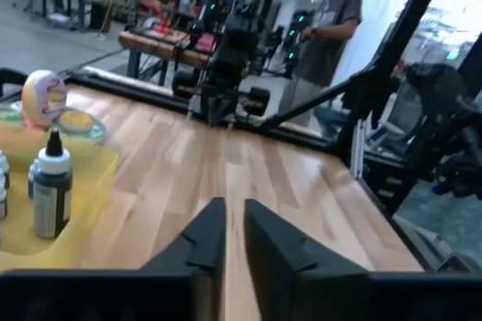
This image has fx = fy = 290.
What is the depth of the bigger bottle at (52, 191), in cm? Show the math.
Real size ≈ 10.9 cm
Opposite edges: (52, 131), (52, 237)
Apparent size = 237 - 131 = 106 px
Depth = focal length × real size / apparent size = 290 × 10.9 / 106 = 29.8 cm
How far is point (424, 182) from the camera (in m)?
0.854
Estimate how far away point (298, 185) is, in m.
0.534
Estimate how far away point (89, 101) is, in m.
0.598
